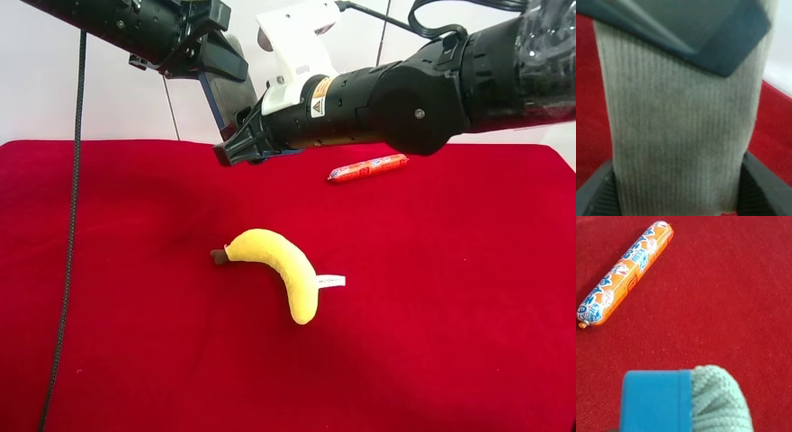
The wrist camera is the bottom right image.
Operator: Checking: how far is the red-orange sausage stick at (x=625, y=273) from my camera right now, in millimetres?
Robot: The red-orange sausage stick at (x=625, y=273) sits about 445 mm away.
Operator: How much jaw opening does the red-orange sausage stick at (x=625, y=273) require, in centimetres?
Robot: Approximately 3.0 cm.
